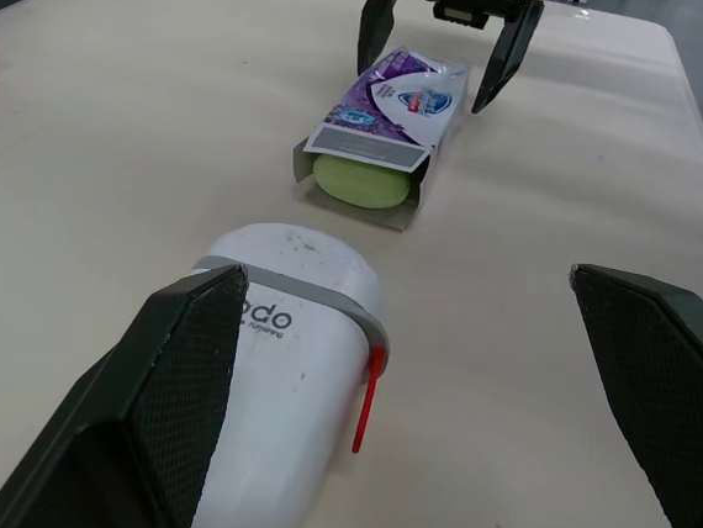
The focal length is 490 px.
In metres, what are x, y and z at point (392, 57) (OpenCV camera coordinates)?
(0.026, -0.131, 0.305)

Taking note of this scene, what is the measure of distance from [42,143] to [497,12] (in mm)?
283

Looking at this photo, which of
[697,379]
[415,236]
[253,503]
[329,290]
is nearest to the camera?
[697,379]

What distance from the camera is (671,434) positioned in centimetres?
6.9

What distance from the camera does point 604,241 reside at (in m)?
0.250

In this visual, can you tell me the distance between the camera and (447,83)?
29.2 cm

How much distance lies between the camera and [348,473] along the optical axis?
157 millimetres

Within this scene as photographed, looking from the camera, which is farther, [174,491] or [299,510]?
[299,510]

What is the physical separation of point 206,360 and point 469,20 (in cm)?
31.9

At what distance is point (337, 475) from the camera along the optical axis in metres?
0.156

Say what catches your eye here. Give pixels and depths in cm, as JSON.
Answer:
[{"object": "green soap bar", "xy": [360, 184], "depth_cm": 24.7}]

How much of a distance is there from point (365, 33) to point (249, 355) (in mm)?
257

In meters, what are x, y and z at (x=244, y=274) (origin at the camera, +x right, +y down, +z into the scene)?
(-0.023, 0.002, 0.106)

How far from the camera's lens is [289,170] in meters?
0.271

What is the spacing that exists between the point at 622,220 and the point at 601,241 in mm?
29

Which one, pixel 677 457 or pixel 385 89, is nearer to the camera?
pixel 677 457

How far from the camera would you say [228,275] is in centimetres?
9.6

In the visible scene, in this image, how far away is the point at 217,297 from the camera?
8.8cm
